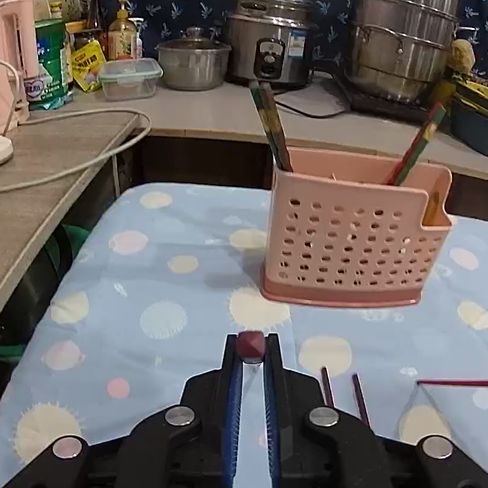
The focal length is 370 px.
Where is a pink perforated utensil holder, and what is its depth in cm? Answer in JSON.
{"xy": [356, 235], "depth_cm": 32.4}
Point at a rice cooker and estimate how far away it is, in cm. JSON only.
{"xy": [269, 40], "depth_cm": 79.6}
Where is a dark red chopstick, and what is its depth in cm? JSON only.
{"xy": [251, 345], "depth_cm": 11.3}
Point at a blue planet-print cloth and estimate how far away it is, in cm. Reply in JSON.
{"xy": [155, 316], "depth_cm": 34.9}
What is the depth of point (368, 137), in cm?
69.9
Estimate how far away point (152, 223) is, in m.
0.467
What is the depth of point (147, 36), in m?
1.070
